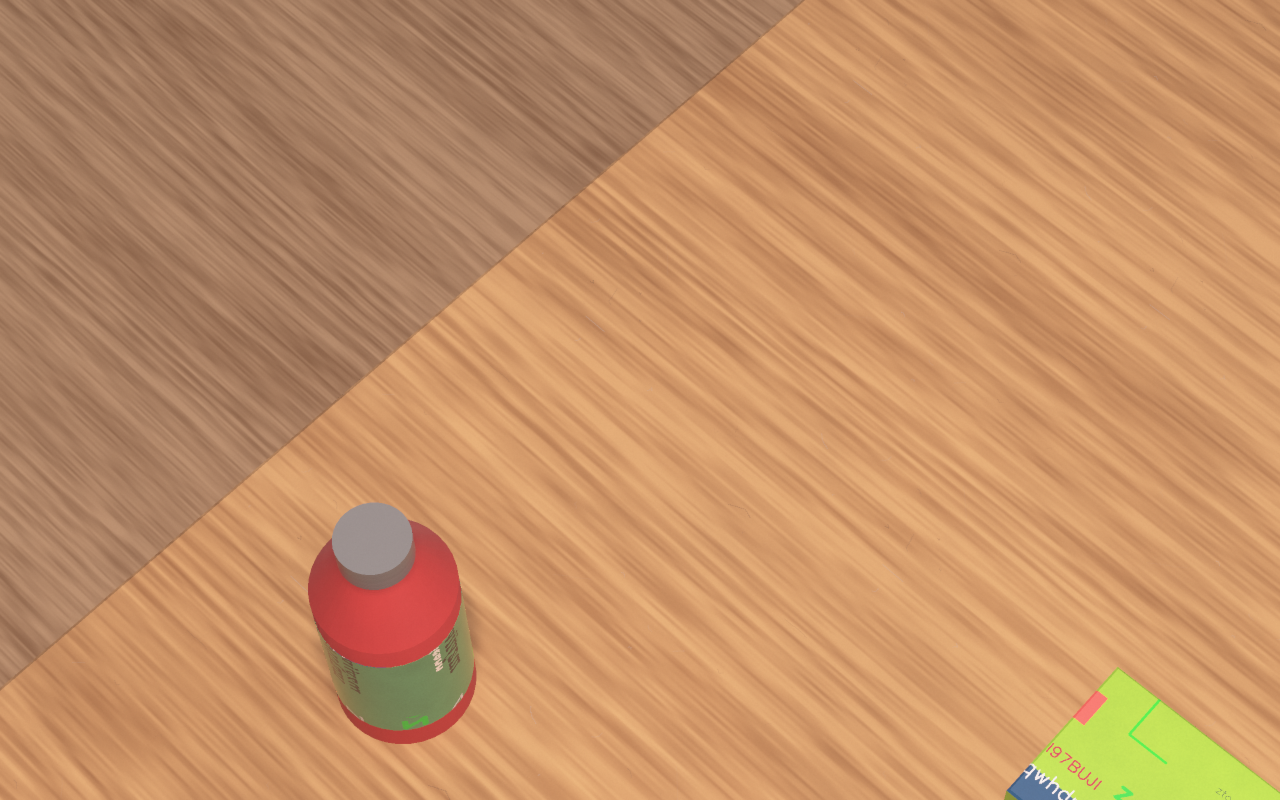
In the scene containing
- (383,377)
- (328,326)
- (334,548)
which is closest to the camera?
(334,548)

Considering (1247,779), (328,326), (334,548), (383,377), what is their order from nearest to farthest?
(1247,779) → (334,548) → (383,377) → (328,326)

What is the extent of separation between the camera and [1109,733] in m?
0.89

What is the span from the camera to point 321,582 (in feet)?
3.38

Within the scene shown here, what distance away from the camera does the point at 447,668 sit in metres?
1.06

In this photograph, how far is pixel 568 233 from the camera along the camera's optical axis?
1.23m

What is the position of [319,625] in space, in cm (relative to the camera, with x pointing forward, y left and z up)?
(103.4, 12.2, -8.6)

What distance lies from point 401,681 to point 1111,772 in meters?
0.30

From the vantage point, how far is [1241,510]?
1150 millimetres

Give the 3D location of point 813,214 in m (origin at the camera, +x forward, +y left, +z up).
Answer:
(1.228, -0.078, 0.084)

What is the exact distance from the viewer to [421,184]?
6.557ft

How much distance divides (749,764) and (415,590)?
16.9 centimetres

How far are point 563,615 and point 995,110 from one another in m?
0.32

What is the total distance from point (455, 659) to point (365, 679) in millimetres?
38

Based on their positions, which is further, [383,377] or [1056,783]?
[383,377]

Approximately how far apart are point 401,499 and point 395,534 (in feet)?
0.51

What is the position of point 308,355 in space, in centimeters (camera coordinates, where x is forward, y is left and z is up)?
(193.0, 23.6, 3.2)

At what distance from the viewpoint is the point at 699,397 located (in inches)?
46.56

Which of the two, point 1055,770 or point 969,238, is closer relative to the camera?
point 1055,770

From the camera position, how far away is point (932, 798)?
42.93 inches

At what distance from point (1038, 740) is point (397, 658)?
10.47 inches

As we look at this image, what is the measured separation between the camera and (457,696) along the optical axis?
3.588 ft
